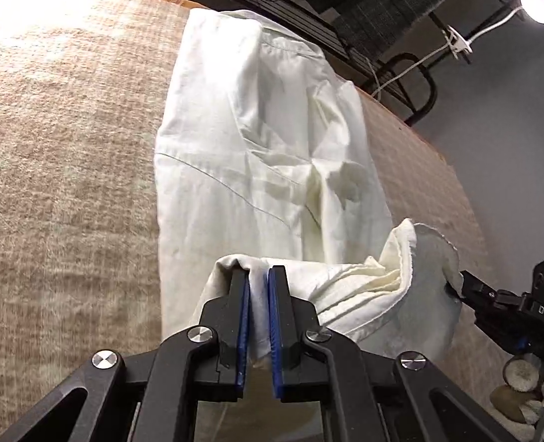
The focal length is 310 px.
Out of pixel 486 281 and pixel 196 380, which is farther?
pixel 486 281

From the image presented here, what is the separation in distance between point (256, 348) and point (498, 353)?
649mm

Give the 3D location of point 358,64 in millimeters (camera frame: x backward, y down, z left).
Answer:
(-901, -514, -294)

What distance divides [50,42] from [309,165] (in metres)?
0.25

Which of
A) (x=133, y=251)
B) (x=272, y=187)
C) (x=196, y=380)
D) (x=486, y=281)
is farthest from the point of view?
(x=486, y=281)

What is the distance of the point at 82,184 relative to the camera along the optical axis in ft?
0.52

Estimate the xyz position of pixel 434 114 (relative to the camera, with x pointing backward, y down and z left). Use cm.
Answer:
(-131.8, -51.3, -82.2)

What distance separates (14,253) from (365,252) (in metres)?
0.26

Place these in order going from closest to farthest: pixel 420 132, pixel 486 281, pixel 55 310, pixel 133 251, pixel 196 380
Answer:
pixel 196 380 < pixel 55 310 < pixel 133 251 < pixel 486 281 < pixel 420 132

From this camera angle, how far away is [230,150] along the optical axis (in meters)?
0.22

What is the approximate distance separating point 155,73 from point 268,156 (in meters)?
0.12

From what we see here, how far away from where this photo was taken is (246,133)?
0.24 m

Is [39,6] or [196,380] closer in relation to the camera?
[196,380]

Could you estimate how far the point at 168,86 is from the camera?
0.23m

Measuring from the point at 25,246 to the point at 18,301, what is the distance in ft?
0.10

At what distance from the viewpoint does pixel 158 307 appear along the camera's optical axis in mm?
158

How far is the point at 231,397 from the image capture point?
0.223ft

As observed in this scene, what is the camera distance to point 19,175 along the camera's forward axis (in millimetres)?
136

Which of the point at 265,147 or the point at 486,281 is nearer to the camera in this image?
the point at 265,147

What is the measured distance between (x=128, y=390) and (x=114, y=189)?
137 mm

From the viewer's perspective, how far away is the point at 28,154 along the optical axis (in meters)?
0.14

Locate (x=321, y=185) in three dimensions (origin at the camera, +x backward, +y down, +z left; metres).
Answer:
(-0.244, -0.028, -0.040)

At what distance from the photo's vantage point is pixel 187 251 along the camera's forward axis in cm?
18.0
